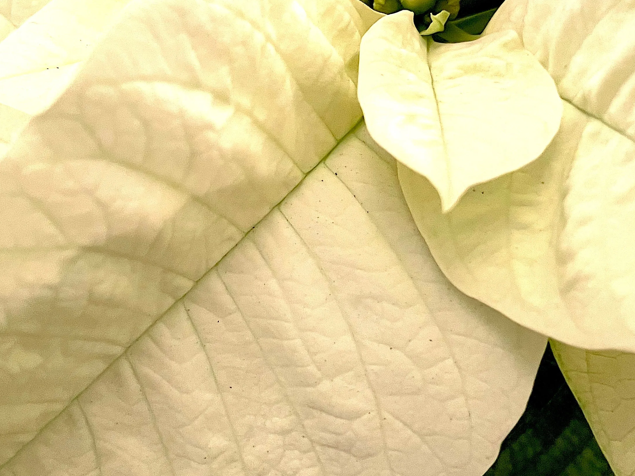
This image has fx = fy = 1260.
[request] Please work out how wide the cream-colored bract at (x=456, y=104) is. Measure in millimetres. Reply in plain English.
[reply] The cream-colored bract at (x=456, y=104) has a width of 22 millimeters.
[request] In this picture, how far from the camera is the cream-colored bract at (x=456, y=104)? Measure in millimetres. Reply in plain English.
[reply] In this image, the depth of the cream-colored bract at (x=456, y=104) is roughly 142 millimeters.
